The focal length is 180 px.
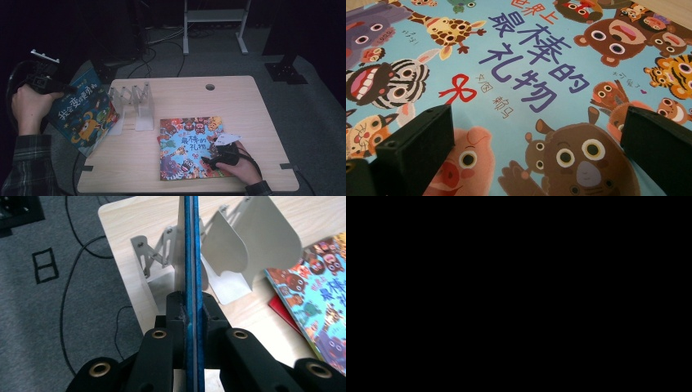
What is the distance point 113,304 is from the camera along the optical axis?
1017 mm

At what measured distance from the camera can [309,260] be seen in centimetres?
41.1

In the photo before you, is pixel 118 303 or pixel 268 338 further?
pixel 118 303

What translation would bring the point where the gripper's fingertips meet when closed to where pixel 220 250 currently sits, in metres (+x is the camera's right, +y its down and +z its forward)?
(0.080, -0.089, 0.222)

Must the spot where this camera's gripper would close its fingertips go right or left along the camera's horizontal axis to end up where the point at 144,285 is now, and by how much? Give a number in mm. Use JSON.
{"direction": "left", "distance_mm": 70}

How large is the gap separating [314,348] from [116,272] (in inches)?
38.62

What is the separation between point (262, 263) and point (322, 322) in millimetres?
186

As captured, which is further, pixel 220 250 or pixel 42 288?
pixel 42 288

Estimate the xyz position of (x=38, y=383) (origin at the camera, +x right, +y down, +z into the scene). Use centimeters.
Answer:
(-66.8, 44.9, 87.7)

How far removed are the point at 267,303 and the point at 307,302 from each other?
0.254ft

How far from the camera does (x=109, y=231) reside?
426mm

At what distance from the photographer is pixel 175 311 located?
88mm

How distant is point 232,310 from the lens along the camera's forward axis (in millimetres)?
398

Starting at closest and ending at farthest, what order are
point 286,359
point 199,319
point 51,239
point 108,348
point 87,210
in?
point 199,319 < point 286,359 < point 108,348 < point 51,239 < point 87,210

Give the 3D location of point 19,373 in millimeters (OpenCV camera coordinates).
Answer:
(-764, 402, 882)

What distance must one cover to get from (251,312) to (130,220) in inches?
14.32

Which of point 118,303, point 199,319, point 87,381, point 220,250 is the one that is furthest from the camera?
point 118,303

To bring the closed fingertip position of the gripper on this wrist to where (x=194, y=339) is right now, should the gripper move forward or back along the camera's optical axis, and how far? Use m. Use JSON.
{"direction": "back", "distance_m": 0.031}

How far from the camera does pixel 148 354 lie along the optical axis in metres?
0.06

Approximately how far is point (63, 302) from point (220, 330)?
1.12 meters

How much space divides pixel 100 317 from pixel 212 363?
1.01 meters

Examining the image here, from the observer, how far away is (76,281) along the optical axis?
3.392 ft

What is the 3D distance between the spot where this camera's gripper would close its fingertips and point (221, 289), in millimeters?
314

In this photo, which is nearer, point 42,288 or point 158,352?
point 158,352

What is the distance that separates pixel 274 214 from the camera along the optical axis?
277 millimetres

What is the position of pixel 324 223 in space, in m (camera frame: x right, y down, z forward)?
(0.428, -0.198, 0.493)

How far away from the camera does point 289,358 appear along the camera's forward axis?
14.92 inches
